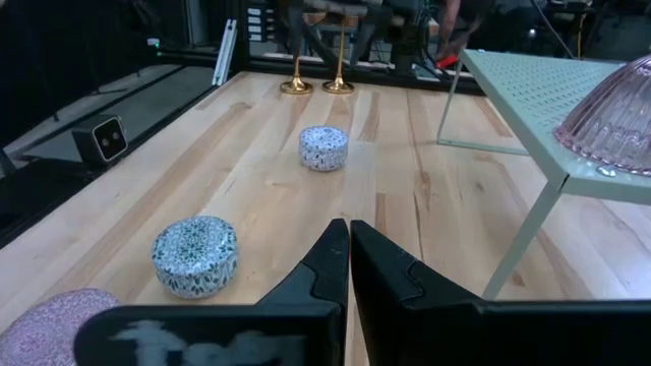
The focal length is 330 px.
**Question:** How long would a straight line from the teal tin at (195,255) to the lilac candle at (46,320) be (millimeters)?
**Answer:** Around 88 millimeters.

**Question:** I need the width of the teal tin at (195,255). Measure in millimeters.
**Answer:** Around 60 millimeters.

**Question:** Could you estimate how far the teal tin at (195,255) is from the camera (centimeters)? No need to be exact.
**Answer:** Around 24 centimeters.

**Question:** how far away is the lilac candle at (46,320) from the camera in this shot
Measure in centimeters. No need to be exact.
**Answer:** Around 19 centimeters.

